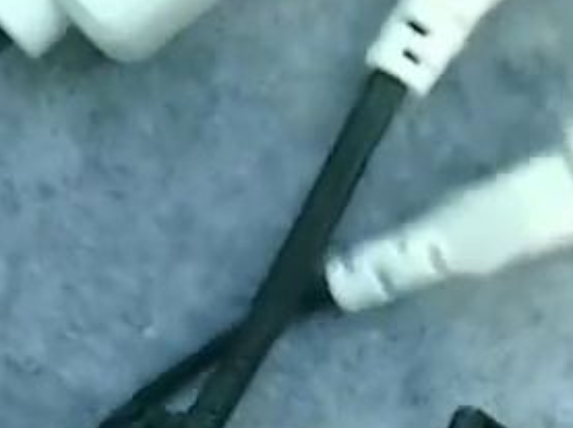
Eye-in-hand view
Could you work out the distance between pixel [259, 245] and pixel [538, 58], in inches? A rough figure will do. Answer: About 2 in
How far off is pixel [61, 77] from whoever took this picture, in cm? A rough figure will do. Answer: About 14 cm
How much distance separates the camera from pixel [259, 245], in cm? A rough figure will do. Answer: About 14 cm
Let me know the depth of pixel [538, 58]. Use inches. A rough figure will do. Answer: About 5 in
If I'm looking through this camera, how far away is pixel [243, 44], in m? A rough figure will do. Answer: About 0.14 m
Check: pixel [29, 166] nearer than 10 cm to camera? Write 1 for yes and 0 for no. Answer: 0
